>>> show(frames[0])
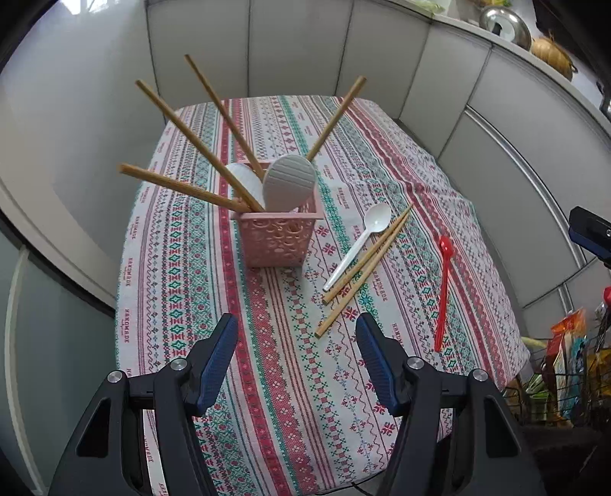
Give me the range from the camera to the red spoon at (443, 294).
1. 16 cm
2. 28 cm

2

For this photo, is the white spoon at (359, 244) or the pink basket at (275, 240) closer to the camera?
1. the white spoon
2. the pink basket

2

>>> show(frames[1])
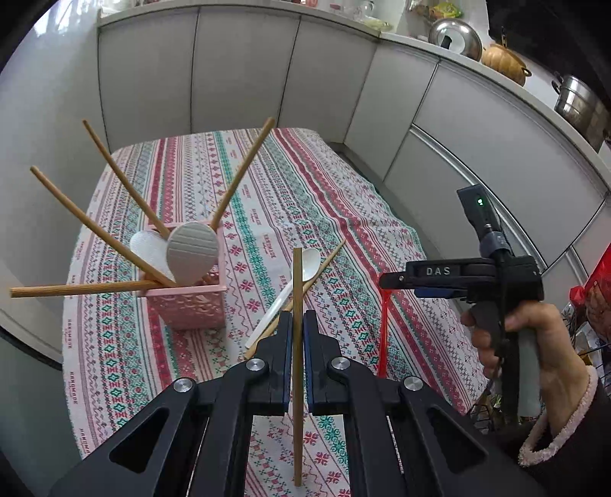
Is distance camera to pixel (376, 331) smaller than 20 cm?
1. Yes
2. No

2

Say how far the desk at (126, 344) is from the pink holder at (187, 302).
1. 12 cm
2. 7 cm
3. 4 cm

1

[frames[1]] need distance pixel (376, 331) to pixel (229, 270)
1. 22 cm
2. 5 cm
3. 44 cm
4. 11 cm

1

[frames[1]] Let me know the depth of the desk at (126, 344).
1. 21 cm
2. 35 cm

1

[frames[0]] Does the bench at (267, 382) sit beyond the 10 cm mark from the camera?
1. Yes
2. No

1

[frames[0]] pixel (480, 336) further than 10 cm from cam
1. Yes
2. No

1

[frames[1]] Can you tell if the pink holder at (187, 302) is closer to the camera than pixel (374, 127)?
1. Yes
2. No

1

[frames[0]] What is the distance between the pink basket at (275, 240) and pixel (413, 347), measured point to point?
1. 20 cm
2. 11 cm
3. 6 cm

1

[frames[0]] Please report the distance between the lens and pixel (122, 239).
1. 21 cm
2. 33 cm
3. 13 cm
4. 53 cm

4

